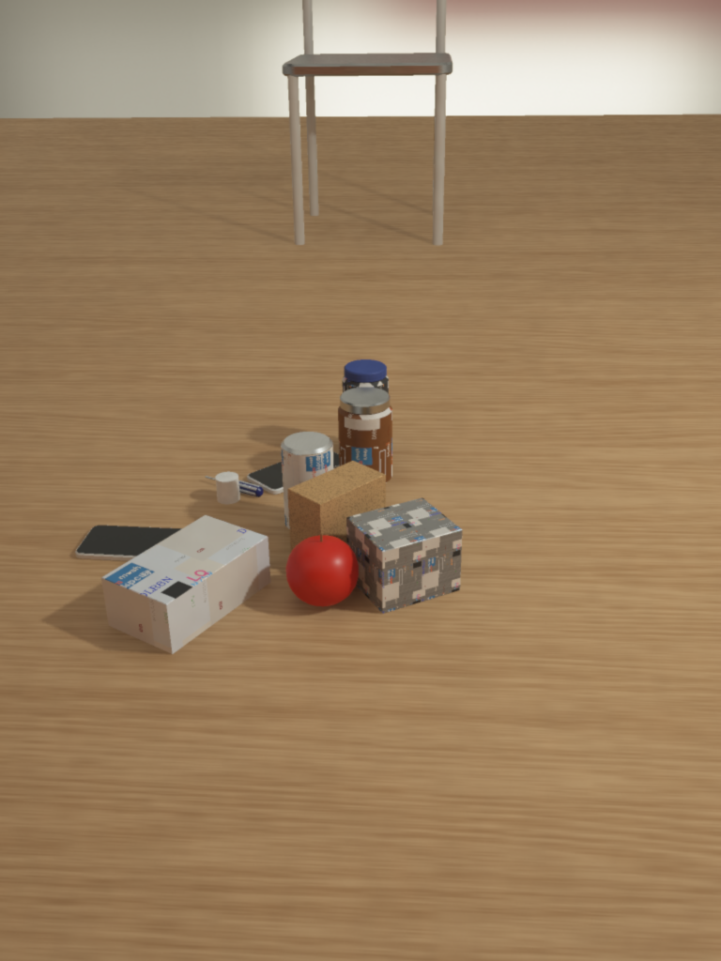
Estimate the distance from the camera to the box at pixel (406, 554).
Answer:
~109.7 cm.
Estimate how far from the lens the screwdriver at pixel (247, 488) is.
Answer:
~137.4 cm.
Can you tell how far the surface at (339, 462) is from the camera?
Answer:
~140.6 cm.
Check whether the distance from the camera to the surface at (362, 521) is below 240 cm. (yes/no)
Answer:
Yes.
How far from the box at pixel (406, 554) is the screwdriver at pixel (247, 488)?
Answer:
~35.4 cm.
